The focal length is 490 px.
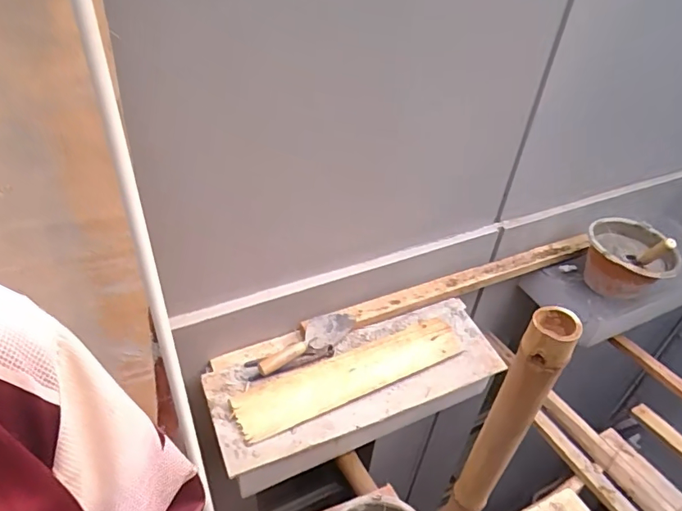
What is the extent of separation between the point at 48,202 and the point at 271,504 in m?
1.91

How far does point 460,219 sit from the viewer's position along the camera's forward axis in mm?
1345

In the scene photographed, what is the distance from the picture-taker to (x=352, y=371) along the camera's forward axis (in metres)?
1.16

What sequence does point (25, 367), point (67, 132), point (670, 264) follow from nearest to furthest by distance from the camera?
point (25, 367), point (67, 132), point (670, 264)

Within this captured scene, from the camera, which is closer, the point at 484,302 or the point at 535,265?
the point at 535,265

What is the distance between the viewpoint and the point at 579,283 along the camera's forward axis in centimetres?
150.7

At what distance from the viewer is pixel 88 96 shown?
0.60 meters

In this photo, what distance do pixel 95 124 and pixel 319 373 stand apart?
0.74 metres

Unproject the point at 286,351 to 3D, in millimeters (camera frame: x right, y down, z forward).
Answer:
(-129, 229, 1153)

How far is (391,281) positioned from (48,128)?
90.7 centimetres

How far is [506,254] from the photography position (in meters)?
1.50

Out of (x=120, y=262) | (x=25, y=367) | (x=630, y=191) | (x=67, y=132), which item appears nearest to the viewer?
(x=25, y=367)

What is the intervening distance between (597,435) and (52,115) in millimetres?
1609

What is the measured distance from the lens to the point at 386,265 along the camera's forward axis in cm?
129.4

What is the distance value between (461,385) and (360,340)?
10.79 inches

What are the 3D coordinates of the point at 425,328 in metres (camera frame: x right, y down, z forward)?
(0.220, 0.190, 1.258)

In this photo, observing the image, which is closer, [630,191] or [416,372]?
[416,372]

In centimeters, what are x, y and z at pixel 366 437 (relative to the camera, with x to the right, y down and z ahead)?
(6.0, 43.5, 115.7)

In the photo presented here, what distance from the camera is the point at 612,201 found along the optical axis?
62.87 inches

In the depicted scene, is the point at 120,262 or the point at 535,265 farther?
the point at 535,265

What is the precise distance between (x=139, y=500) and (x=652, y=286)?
156.1cm

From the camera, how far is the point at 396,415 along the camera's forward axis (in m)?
1.15

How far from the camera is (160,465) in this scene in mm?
324
